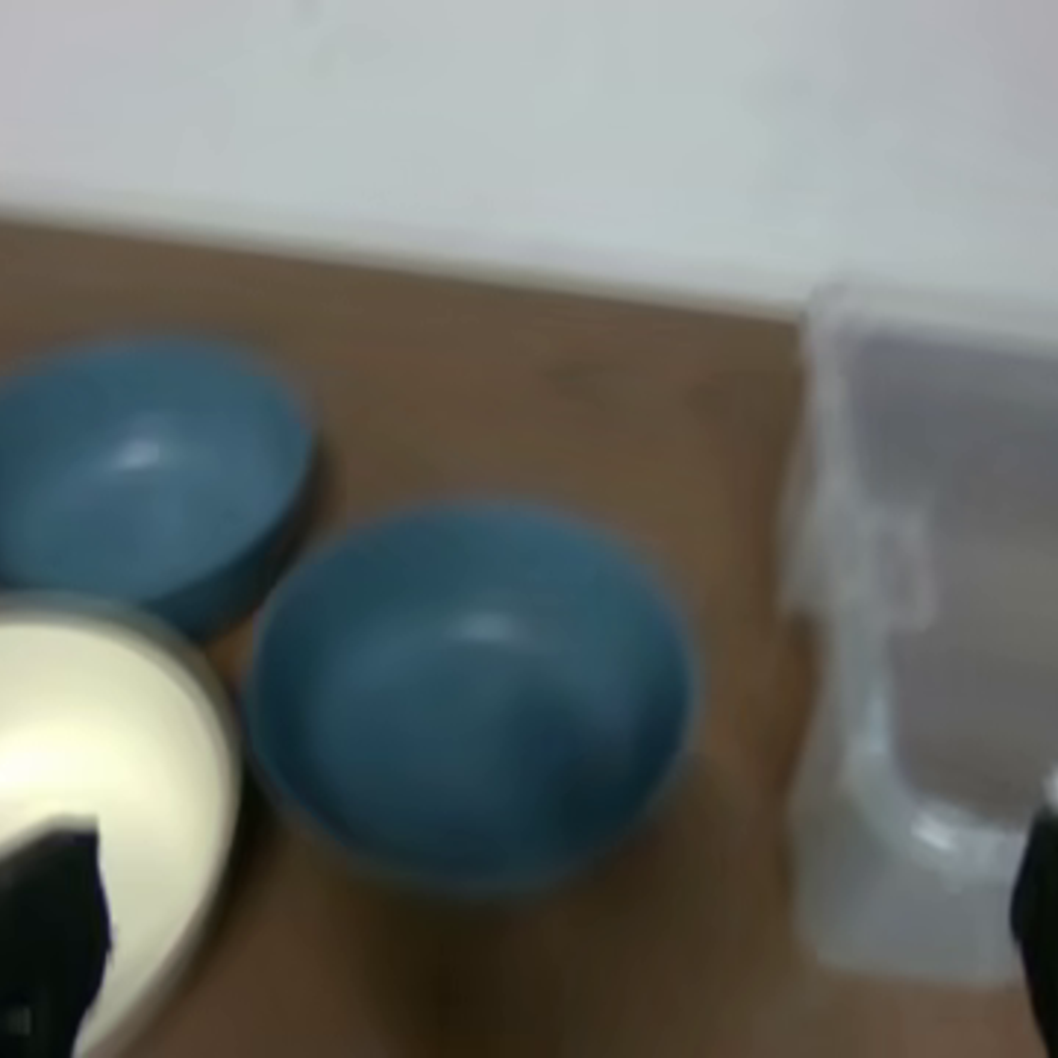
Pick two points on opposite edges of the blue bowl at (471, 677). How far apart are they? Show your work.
Physical span: about 16.3 cm
Edges: (347, 848), (593, 533)
Span in the image = sqrt((593 - 347)^2 + (848 - 533)^2) = 400 px
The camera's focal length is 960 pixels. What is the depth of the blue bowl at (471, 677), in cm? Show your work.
Distance from the camera = focal length * physical span / span in the image = 960 * 16.3 / 400 = 39.1 cm
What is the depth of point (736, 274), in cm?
63.2
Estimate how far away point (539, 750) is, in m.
0.401
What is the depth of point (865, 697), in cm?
27.6
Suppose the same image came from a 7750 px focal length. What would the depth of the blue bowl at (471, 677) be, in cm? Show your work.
Distance from the camera = focal length * physical span / span in the image = 7750 * 16.3 / 400 = 315.8 cm
